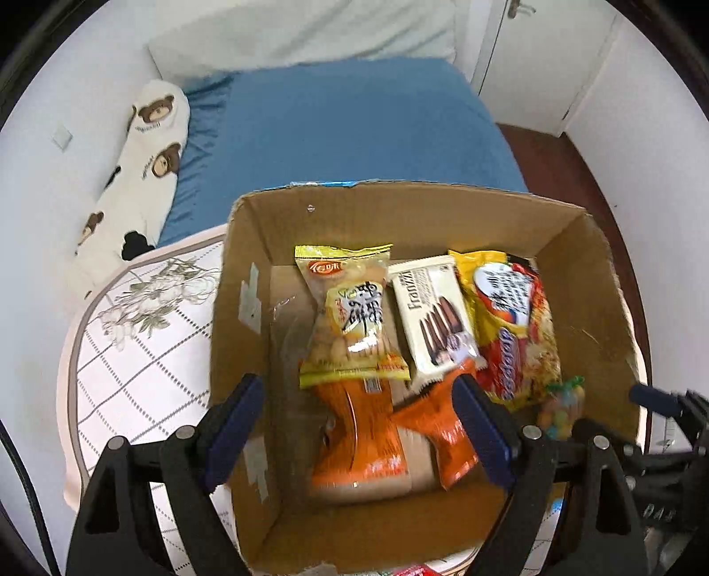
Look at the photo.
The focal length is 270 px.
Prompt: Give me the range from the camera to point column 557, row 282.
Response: 0.26 m, roughly.

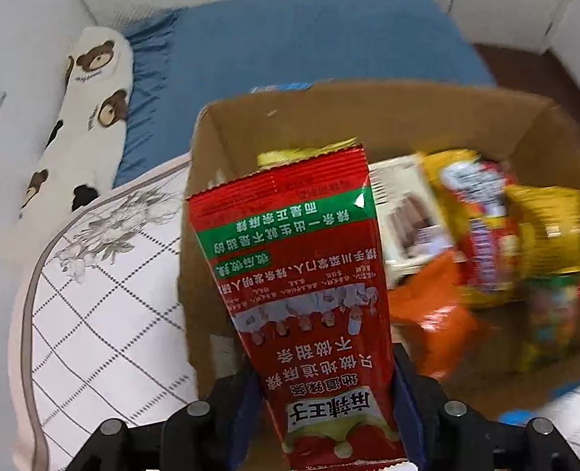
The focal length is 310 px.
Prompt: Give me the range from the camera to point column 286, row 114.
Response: 0.23 m, roughly.

